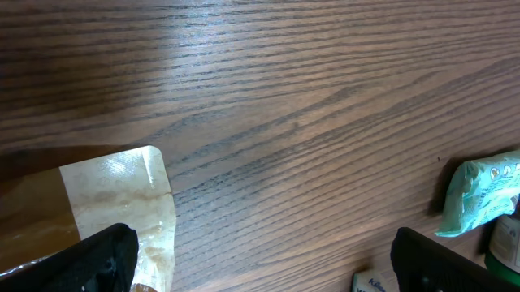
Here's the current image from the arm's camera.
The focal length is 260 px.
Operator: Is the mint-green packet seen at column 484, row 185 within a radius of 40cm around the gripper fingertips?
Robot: Yes
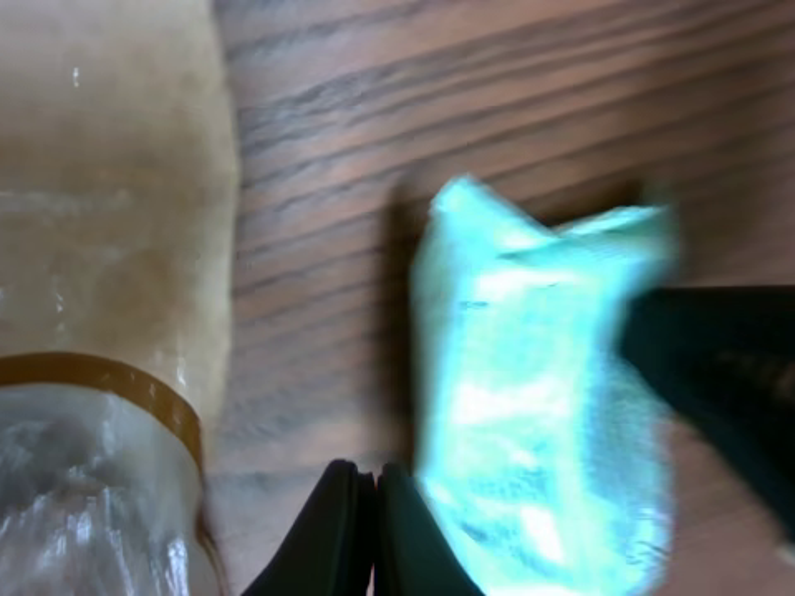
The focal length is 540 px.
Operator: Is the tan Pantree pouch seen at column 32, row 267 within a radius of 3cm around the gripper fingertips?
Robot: No
